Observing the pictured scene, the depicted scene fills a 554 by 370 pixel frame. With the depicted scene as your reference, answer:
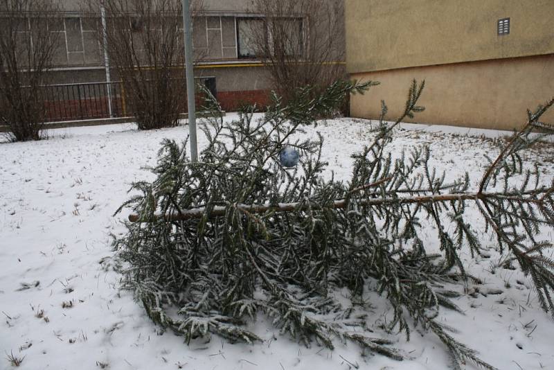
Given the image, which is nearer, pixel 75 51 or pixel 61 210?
pixel 61 210

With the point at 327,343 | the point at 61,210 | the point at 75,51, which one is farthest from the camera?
the point at 75,51

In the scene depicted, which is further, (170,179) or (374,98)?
(374,98)

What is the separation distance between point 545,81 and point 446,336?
26.8ft

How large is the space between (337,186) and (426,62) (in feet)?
31.4

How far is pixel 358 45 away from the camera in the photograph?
13617 millimetres

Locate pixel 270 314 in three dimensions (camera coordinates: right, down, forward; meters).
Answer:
(-0.04, 0.77, 2.48)

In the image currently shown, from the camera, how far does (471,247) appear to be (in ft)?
8.45

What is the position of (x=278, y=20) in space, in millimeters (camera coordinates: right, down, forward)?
(32, -5043, 12781)

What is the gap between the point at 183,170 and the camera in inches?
111

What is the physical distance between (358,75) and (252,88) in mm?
7683

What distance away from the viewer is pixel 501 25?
8.99 meters

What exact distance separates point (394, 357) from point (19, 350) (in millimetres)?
2037

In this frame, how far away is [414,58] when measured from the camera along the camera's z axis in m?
11.4

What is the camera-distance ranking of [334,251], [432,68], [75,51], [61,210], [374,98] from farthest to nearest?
[75,51] → [374,98] → [432,68] → [61,210] → [334,251]

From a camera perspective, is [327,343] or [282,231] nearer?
[327,343]

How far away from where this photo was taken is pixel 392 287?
2.41 metres

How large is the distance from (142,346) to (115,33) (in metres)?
10.6

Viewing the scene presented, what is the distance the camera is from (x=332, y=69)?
1405 centimetres

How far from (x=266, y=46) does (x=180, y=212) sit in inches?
440

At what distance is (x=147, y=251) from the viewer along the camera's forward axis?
2.86 meters

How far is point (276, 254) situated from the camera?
3.00 meters

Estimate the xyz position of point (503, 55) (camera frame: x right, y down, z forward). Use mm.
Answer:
(4907, -2818, 9047)
